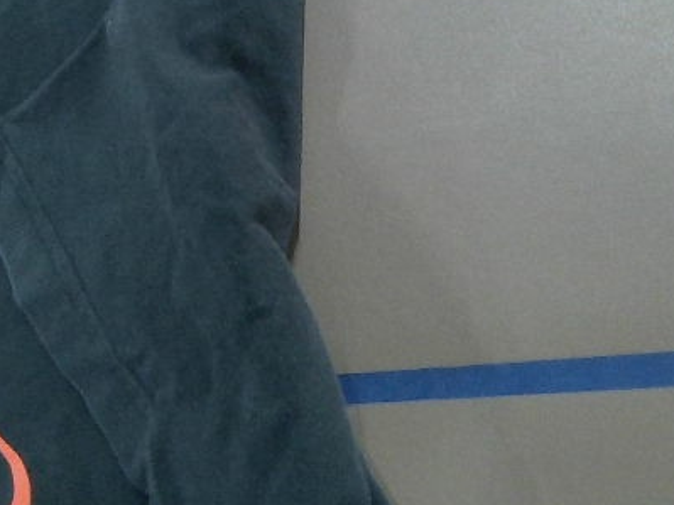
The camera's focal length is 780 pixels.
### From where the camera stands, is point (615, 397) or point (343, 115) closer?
point (615, 397)

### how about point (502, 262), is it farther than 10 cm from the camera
Yes.

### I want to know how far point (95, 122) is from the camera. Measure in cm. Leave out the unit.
28.1

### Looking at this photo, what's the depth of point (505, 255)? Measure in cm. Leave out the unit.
24.1

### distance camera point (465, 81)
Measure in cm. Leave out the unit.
25.1

